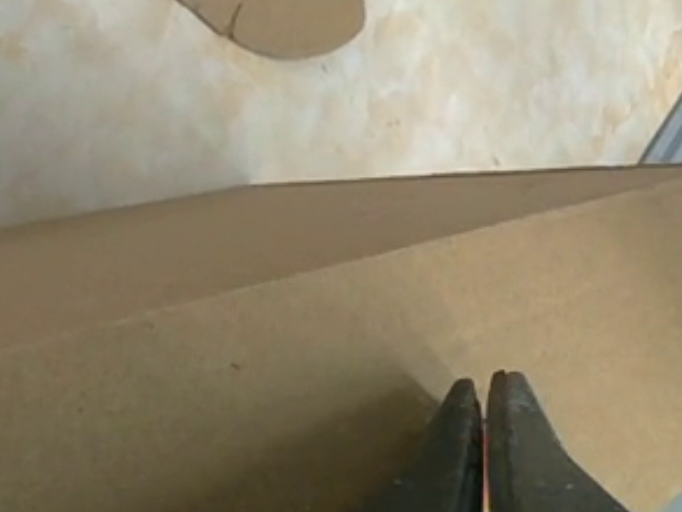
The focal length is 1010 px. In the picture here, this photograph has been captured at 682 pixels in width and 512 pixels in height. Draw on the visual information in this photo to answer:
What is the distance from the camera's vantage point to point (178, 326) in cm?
12.0

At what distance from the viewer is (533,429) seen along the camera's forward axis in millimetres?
117

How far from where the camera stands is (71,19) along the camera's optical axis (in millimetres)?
327

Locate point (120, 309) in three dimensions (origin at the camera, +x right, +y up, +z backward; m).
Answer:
(-0.025, -0.006, -0.123)

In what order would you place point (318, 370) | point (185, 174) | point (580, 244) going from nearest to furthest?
point (318, 370), point (580, 244), point (185, 174)

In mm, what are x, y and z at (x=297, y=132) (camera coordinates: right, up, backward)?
(-15, 48, -397)

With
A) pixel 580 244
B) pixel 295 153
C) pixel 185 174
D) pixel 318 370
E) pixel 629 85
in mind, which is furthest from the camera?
pixel 629 85

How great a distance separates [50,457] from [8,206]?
0.723ft

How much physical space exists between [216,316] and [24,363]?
24mm

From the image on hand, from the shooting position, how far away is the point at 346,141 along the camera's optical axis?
1.369ft

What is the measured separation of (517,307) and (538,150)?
14.65 inches

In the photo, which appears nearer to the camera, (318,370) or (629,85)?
(318,370)

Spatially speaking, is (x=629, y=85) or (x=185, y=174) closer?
(x=185, y=174)

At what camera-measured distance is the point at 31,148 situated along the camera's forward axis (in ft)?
1.04

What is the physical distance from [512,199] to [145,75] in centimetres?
17.9

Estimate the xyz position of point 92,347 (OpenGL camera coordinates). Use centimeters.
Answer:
(-2.6, -1.0, -11.2)

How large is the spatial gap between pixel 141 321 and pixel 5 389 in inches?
0.67

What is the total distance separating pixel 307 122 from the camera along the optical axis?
1.316 ft

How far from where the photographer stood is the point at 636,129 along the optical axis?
0.60m

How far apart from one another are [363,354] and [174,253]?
52 mm

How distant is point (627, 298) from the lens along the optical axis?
0.19 m

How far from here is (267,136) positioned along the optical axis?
1.266 feet

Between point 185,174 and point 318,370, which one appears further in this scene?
point 185,174
